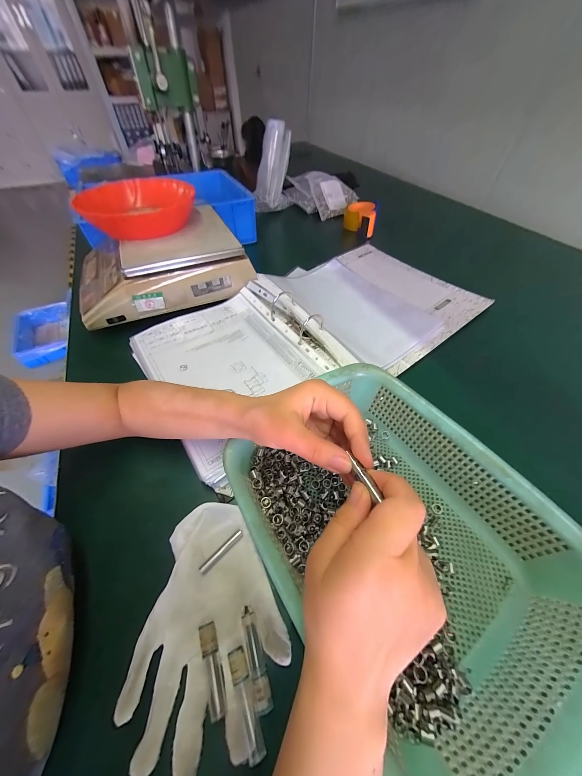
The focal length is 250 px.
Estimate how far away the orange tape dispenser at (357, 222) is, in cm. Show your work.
Edges: (366, 201), (367, 239)
True size: about 11.6 cm
Size in the image = sqrt((367 - 366)^2 + (239 - 201)^2) = 38 px
Distance = focal length * true size / size in the image = 250 * 11.6 / 38 = 76.3 cm
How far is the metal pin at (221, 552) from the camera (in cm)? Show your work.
Edges: (242, 530), (200, 573)
True size: about 6.1 cm
Size in the image = sqrt((242 - 200)^2 + (573 - 530)^2) = 60 px
Distance = focal length * true size / size in the image = 250 * 6.1 / 60 = 25.4 cm
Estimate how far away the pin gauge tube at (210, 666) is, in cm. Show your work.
Edges: (206, 622), (220, 720)
True size: about 8.0 cm
Size in the image = sqrt((220 - 206)^2 + (720 - 622)^2) = 99 px
Distance = focal length * true size / size in the image = 250 * 8.0 / 99 = 20.2 cm
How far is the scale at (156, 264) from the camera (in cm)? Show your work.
Edges: (79, 313), (241, 244)
True size: about 35.3 cm
Size in the image = sqrt((241 - 79)^2 + (313 - 244)^2) = 176 px
Distance = focal length * true size / size in the image = 250 * 35.3 / 176 = 50.1 cm
